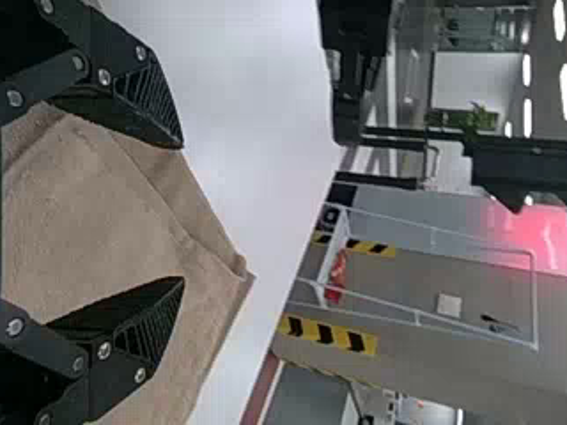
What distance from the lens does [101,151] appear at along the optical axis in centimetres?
30.9

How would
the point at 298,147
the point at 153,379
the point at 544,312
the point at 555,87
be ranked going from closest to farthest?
the point at 153,379 → the point at 298,147 → the point at 544,312 → the point at 555,87

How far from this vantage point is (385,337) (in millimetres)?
2143

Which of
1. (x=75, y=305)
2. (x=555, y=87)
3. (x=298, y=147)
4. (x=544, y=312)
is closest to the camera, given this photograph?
(x=75, y=305)

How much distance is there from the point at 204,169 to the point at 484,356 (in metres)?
2.05

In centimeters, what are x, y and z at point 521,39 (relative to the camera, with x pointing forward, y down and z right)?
(538.2, -259.8, 357.0)

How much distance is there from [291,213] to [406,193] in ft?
7.54

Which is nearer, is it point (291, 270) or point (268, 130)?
point (268, 130)

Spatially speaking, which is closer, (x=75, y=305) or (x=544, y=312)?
(x=75, y=305)

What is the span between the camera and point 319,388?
14.597ft

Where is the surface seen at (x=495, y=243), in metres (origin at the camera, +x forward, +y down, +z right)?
(2.200, 0.188, 1.278)

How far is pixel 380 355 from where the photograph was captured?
2.12 m

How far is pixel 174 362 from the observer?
43.4cm

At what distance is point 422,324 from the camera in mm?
1969

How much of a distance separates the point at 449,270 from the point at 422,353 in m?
0.56

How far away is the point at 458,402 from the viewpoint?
2.37 metres

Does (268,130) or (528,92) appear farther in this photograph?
(528,92)

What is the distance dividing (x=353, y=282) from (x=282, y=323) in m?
0.51

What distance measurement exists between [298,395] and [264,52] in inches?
152.73

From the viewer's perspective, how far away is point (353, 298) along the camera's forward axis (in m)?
2.31

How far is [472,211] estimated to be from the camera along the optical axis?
2.58 m

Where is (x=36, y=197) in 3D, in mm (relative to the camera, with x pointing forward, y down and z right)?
(270, -10, -162)
